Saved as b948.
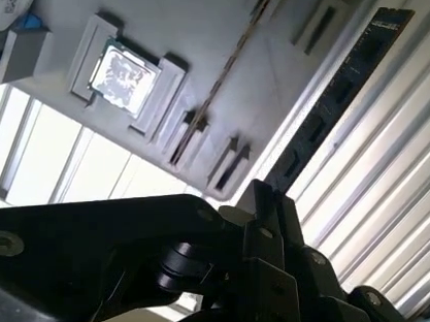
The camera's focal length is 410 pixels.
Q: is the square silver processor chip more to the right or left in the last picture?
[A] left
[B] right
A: A
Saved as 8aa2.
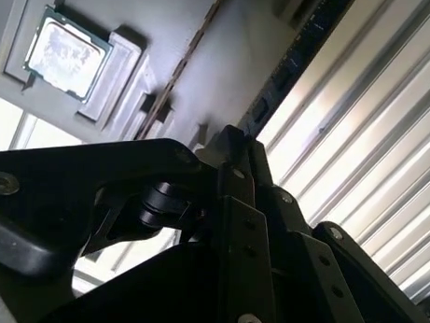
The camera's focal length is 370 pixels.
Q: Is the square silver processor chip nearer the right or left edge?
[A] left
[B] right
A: A
